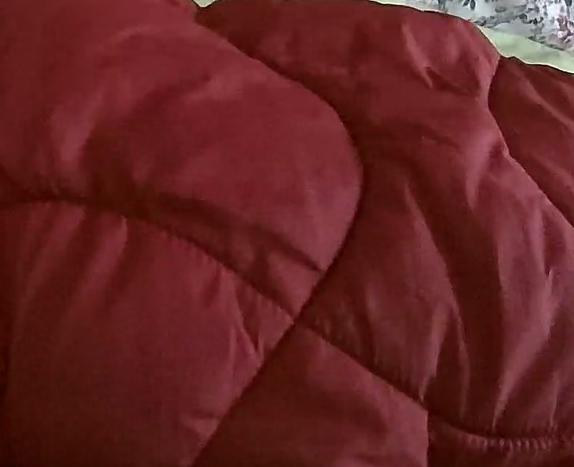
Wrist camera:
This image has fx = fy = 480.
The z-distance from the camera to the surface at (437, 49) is 0.187 metres.
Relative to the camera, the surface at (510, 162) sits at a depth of 0.145 metres.
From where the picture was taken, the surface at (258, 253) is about 0.103 metres away.
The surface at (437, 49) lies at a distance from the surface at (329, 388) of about 0.153 metres.
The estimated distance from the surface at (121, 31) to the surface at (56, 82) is 0.035 metres.
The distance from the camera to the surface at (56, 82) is 0.121 metres.
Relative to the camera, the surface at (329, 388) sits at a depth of 0.096 metres.
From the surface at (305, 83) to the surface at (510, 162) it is 0.072 metres.
